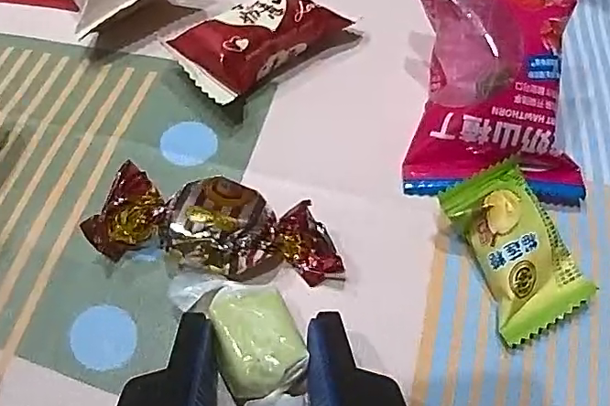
<question>Let's figure out how wide the dark red wrapper located at column 228, row 52 is.</question>
<answer>1 inch.</answer>
<question>Estimate, in the real 3D scene, the distance from the dark red wrapper located at column 228, row 52 to the pale green candy located at column 258, row 341.</question>
<answer>3 inches.</answer>
<question>Which of the dark red wrapper located at column 228, row 52 and the pale green candy located at column 258, row 341 is at the greater distance from the camera?</question>
<answer>The dark red wrapper.</answer>
